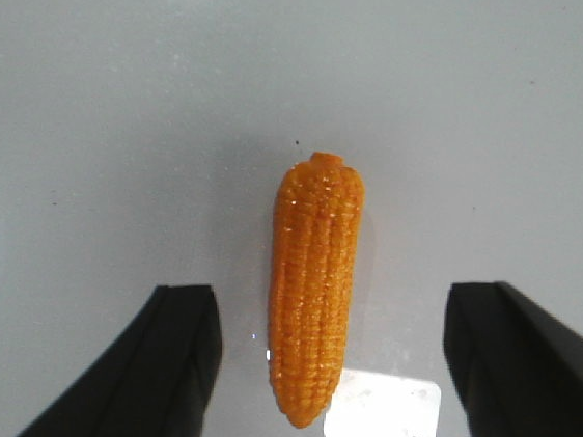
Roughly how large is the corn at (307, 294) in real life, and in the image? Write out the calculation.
True span ~ 13.5 cm
Edges: (292, 423), (325, 154)
Span in pixels = sqrt((325 - 292)**2 + (423 - 154)**2) = 271 px
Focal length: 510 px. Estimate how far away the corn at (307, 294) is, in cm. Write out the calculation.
Distance from the camera = focal length * true span / span in pixels = 510 * 13.5 / 271 = 25.4 cm
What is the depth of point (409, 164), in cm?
29.7
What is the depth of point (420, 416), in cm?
28.1
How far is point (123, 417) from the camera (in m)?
0.07
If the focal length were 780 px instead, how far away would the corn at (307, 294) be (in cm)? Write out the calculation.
Distance from the camera = focal length * true span / span in pixels = 780 * 13.5 / 271 = 38.9 cm
